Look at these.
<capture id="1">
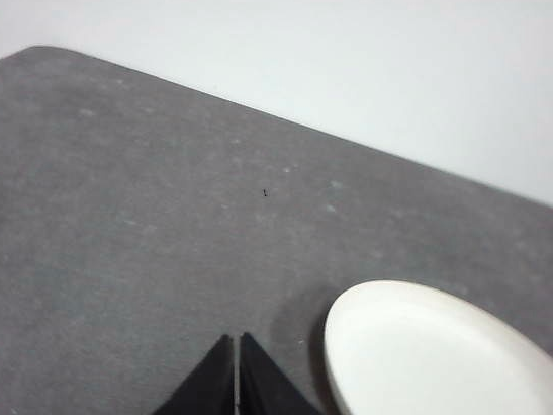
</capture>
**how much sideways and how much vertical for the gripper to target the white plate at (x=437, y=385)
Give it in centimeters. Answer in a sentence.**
Along its own axes, the gripper should go toward the white plate at (x=437, y=385) by 13.7 cm to the right and 13.6 cm down.

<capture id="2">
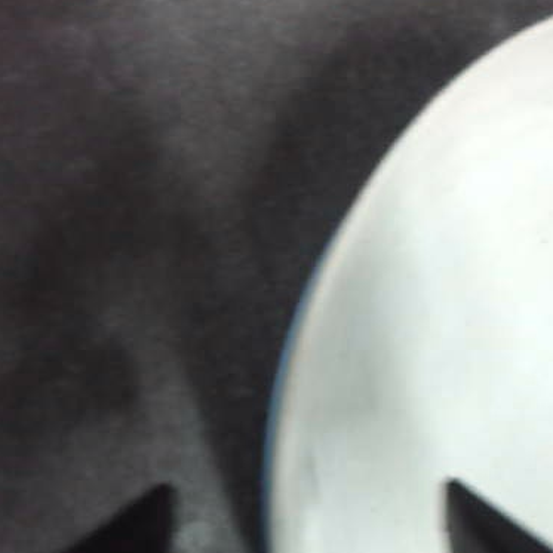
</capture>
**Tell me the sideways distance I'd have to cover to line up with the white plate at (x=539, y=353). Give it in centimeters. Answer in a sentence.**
To be in line with the white plate at (x=539, y=353), the fingertips should slide 4.9 cm to the right.

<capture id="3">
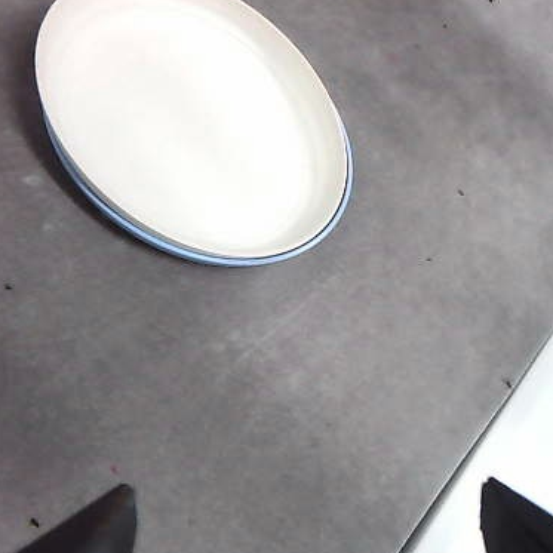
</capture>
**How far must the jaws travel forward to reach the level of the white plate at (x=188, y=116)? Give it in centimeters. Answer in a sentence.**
In the gripper's forward direction, the gap from the tips to the white plate at (x=188, y=116) measures 36.3 cm.

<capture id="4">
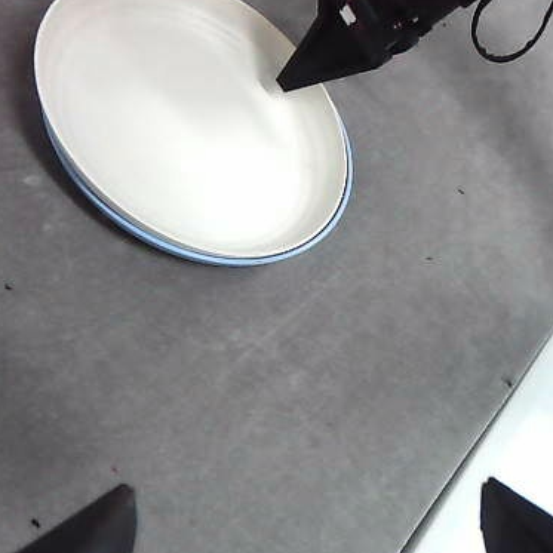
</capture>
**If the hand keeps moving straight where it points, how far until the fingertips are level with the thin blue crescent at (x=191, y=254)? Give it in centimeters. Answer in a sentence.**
In the gripper's forward direction, the gap from the tips to the thin blue crescent at (x=191, y=254) measures 27.8 cm.

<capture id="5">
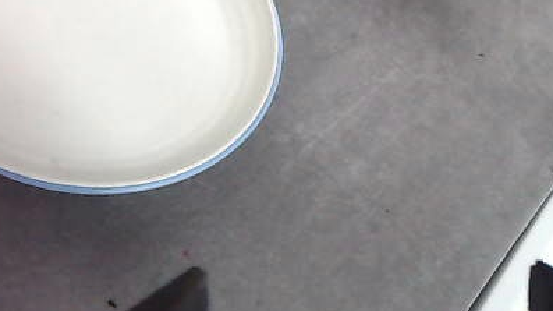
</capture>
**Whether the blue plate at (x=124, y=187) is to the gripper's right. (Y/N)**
N

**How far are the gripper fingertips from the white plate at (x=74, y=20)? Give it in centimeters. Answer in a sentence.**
The white plate at (x=74, y=20) lies roughly 29.3 cm from the fingertips.

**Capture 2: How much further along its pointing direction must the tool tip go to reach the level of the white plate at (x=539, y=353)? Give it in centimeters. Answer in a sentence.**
The forward distance from the fingertips along the gripper's pointing direction to the white plate at (x=539, y=353) is 3.3 cm.

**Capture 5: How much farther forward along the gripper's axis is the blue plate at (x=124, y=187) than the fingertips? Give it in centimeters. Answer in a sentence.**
Moving straight along its axis, the tool tip reaches the level of the blue plate at (x=124, y=187) after 17.3 cm.

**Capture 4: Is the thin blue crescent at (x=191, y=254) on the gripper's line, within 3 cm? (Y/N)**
N

